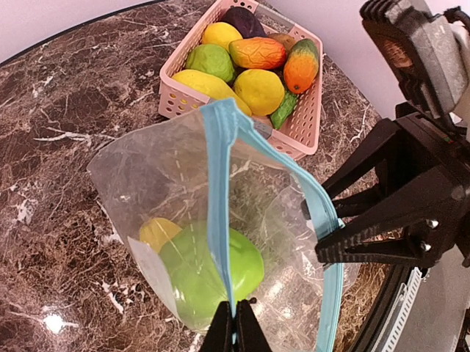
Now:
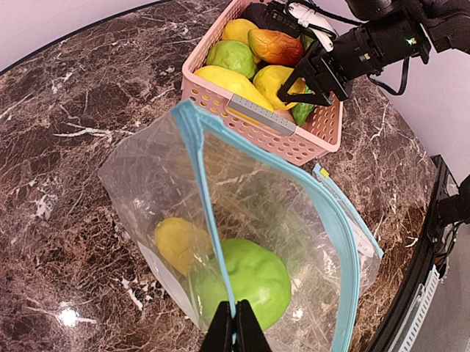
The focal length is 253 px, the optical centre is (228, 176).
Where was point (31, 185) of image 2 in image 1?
[12, 189]
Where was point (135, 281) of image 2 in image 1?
[115, 284]
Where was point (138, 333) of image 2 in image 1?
[120, 336]
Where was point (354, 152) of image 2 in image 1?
[333, 154]
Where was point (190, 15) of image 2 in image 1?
[171, 19]
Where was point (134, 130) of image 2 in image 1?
[112, 134]
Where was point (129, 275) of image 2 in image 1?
[109, 278]
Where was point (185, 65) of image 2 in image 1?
[163, 69]
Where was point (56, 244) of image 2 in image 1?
[37, 248]
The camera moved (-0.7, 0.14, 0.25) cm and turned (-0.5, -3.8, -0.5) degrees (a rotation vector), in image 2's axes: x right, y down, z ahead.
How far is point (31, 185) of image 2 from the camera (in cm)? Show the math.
In image 1: (12, 189)
Lens distortion: too large to triangulate
Estimated depth ≈ 23.7 cm
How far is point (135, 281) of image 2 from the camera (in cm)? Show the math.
In image 1: (115, 284)
Lens distortion: too large to triangulate
Estimated depth ≈ 24.5 cm
